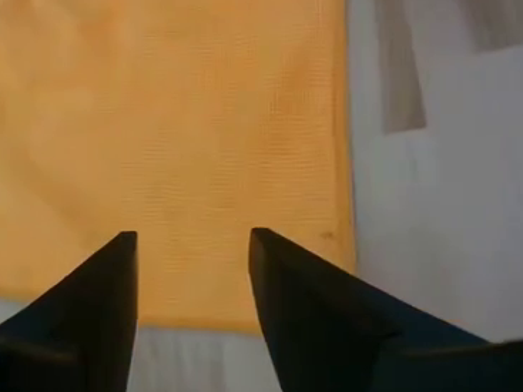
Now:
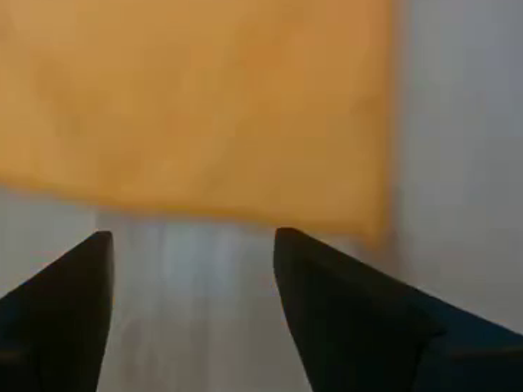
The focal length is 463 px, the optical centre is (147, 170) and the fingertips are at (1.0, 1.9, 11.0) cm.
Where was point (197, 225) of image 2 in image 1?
[205, 333]
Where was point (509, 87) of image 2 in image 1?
[444, 216]
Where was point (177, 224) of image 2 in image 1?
[188, 332]
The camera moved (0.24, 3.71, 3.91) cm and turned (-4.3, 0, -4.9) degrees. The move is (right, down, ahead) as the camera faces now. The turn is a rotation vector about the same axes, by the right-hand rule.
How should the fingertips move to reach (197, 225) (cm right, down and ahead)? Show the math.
In image 1: (205, 333)
Lens distortion: small
Corrected for the turn = (205, 333) rotated by (4.3, 0, 4.9) degrees = (191, 299)
Disparity in y = 299 − 225 = 74 px
Pixels from centre = 299 − 170 = 129 px
Depth = (focal length × move down − pixels from centre × move ahead) / disparity = (463 × 3.71 − 129 × 3.91) / 74 = (1717.73 − 504.39) / 74 = 1213.34 / 74 = 16.4 cm
Right of the camera = (x − centre x) × depth / focal length = (197 − 147) × 16.4 / 463 = 1.8 cm
Down from the camera = (y − centre y) × depth / focal length = (225 − 170) × 16.4 / 463 = 1.9 cm
From the fingertips = (right, down, depth) − fingertips = (1.8, 1.9, 16.4) − (1.0, 1.9, 11.0) = (0.8, 0.0, 5.4) cm
Would closing now pinch that exact spot? no
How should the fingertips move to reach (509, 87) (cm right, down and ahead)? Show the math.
In image 1: (444, 216)
Lens distortion: small
Corrected for the turn = (444, 216) rotated by (4.3, 0, 4.9) degrees = (439, 206)
Disparity in y = 206 − 87 = 119 px
Pixels from centre = 206 − 170 = 36 px
Depth = (focal length × move down − pixels from centre × move ahead) / disparity = (463 × 3.71 − 36 × 3.91) / 119 = (1717.73 − 140.76) / 119 = 1576.97 / 119 = 13.3 cm
Right of the camera = (x − centre x) × depth / focal length = (509 − 147) × 13.3 / 463 = 10.4 cm
Down from the camera = (y − centre y) × depth / focal length = (87 − 170) × 13.3 / 463 = -2.4 cm
From the fingertips = (right, down, depth) − fingertips = (10.4, -2.4, 13.3) − (1.0, 1.9, 11.0) = (9.4, -4.3, 2.3) cm
Would closing now pinch that exact spot? no
